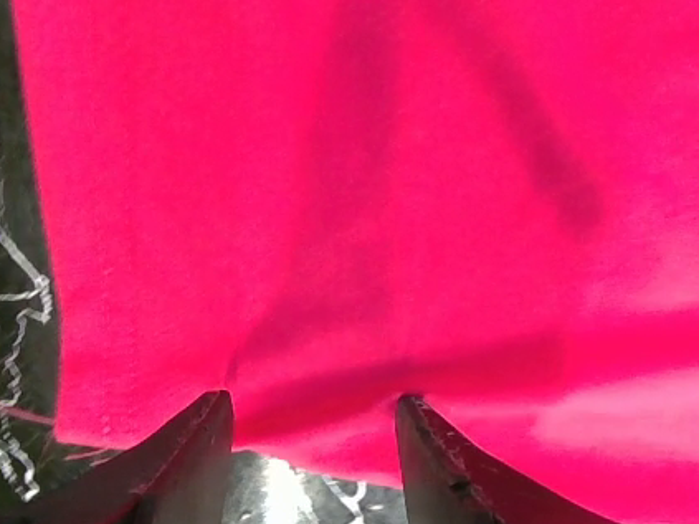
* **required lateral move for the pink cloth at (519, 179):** Right
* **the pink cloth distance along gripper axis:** 19 mm
